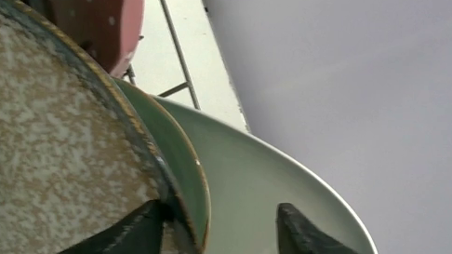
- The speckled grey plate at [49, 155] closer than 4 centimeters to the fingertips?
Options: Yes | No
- No
